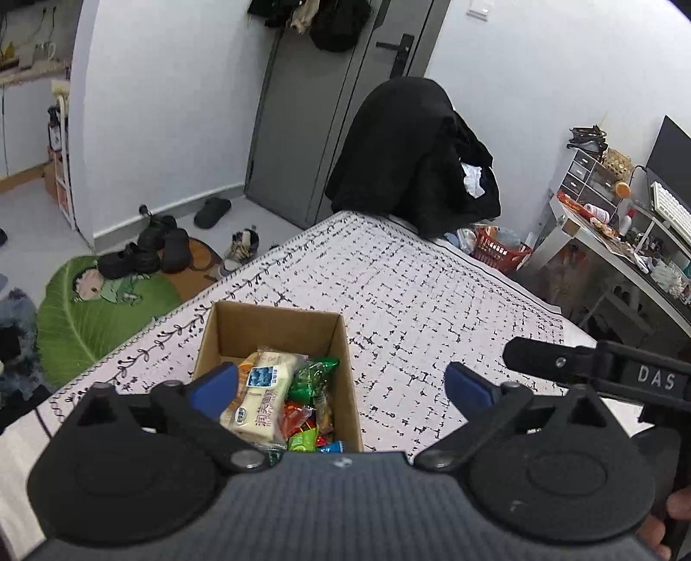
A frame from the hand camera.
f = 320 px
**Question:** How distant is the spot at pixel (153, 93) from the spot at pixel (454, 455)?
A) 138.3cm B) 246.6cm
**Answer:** A) 138.3cm

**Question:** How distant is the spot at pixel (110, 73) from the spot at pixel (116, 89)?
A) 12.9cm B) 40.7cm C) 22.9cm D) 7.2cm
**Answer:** D) 7.2cm

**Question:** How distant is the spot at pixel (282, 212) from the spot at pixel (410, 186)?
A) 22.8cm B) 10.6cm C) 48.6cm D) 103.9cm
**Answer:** D) 103.9cm

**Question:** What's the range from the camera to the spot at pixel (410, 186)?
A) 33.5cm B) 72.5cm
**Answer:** B) 72.5cm

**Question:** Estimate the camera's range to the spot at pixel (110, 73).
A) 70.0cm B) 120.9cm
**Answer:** A) 70.0cm

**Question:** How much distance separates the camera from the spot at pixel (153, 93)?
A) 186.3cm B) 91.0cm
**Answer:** B) 91.0cm

